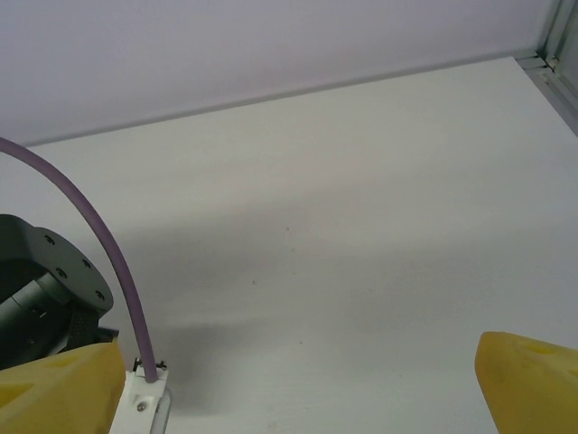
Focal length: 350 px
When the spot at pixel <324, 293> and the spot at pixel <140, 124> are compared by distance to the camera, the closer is the spot at pixel <324, 293>.
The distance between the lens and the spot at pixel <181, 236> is 43 centimetres.
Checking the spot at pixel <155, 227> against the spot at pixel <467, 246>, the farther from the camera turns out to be the spot at pixel <155, 227>.
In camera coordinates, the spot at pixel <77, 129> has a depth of 65 centimetres.
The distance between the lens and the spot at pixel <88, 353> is 8 centimetres.
